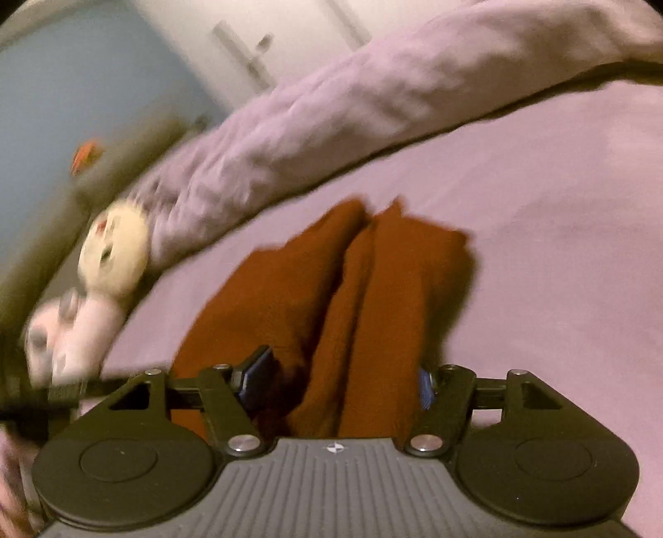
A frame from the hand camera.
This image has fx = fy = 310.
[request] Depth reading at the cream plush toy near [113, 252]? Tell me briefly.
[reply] I'd say 63.4 centimeters.
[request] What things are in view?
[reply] Brown cloth, mauve bedding, plush toys, gripper
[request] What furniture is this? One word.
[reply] Bed
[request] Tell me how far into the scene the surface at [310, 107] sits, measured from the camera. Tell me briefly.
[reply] It's 40.4 centimeters away.
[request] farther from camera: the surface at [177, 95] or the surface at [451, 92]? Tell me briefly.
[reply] It would be the surface at [177, 95].
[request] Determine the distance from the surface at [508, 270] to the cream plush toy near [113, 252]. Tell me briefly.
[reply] Estimated: 81.6 centimeters.
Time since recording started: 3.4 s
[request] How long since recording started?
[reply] 3.4 seconds
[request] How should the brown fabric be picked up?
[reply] Pinch a raised fold and lift
